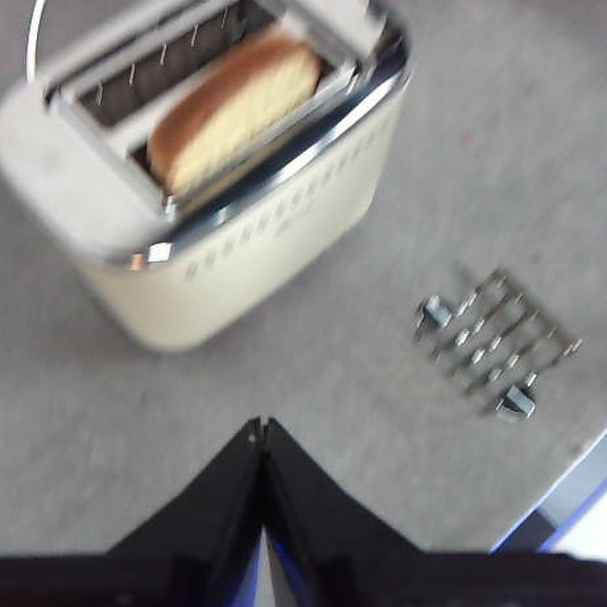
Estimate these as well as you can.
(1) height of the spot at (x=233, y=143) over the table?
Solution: 18.1 cm
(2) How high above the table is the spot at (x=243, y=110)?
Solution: 19.1 cm
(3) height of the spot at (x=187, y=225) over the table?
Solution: 18.0 cm
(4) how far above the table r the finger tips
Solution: 34.1 cm
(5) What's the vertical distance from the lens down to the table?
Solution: 46.7 cm
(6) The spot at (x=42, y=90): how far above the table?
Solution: 17.9 cm
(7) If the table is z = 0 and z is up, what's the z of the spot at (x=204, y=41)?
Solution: 15.9 cm
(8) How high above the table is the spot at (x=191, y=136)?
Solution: 19.5 cm
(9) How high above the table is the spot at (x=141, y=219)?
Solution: 18.0 cm
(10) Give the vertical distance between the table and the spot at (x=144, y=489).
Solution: 0.0 cm
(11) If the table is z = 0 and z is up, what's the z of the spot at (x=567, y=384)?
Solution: 0.0 cm
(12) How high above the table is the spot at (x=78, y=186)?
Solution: 18.0 cm
